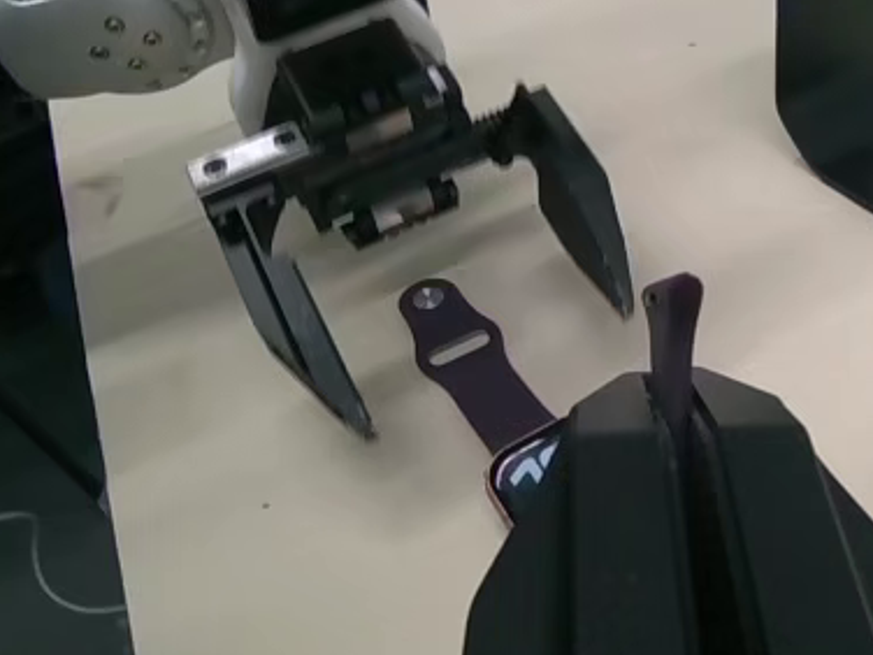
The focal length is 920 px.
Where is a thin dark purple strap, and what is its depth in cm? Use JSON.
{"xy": [500, 405], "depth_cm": 25.3}
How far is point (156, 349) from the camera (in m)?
0.30
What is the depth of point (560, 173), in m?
0.26
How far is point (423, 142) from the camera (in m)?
0.25
